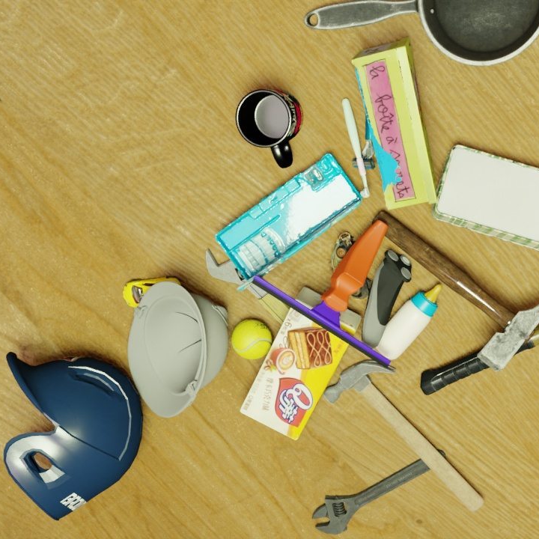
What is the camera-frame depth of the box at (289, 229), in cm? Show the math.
Opposite edges: (231, 261), (347, 175)
Real span across the line of sight ≈ 21.8 cm
Apparent span = √((347 - 231)² + (261 - 175)²) = 144 px
Focal length ≈ 690 px
Depth = focal length × real span / apparent span = 690 × 21.8 / 144 = 104.5 cm
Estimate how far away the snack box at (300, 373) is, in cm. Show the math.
Opposite edges: (318, 324), (263, 424)
Real span across the line of sight ≈ 18.6 cm
Apparent span = √((318 - 263)² + (424 - 324)²) = 114 px
Depth = focal length × real span / apparent span = 690 × 18.6 / 114 = 112.6 cm
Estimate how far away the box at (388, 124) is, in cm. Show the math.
Opposite edges: (379, 46), (411, 205)
Real span across the line of sight ≈ 23.2 cm
Apparent span = √((411 - 379)² + (205 - 46)²) = 162 px
Depth = focal length × real span / apparent span = 690 × 23.2 / 162 = 98.8 cm
